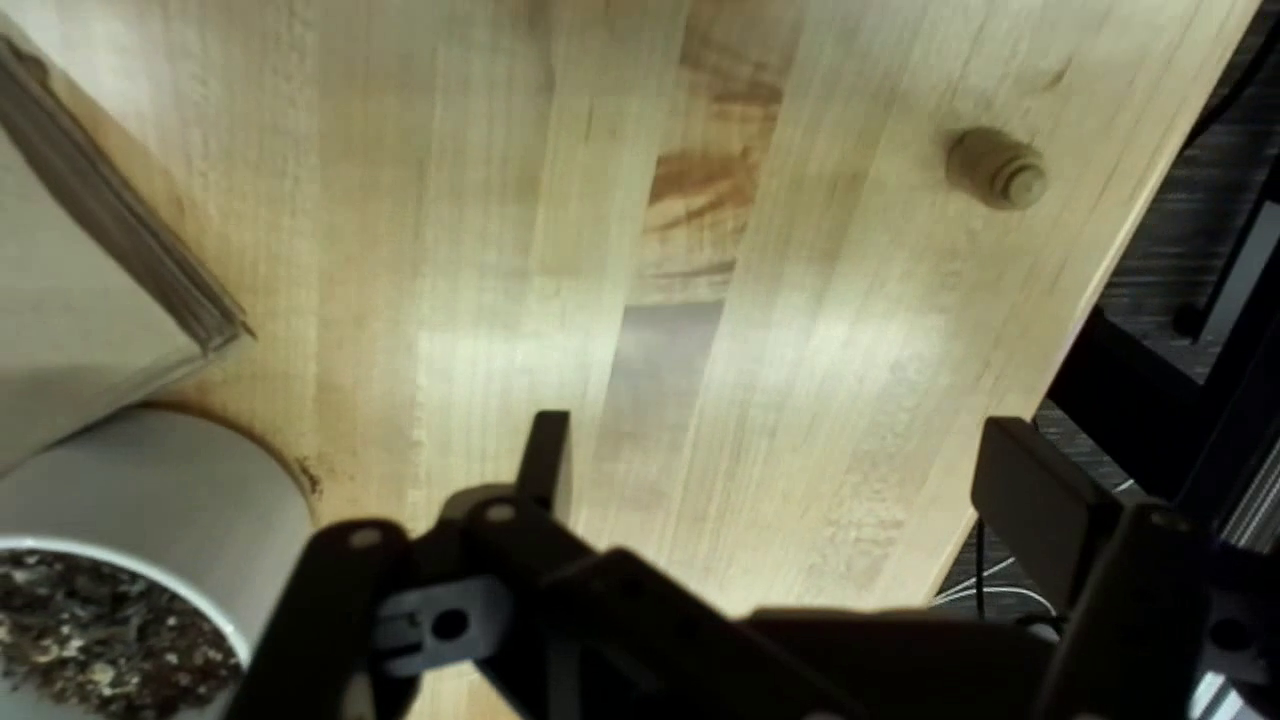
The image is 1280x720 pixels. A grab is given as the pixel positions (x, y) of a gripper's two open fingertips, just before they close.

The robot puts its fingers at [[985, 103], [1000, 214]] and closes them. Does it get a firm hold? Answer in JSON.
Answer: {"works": true}

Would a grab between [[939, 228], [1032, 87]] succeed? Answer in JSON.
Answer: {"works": true}

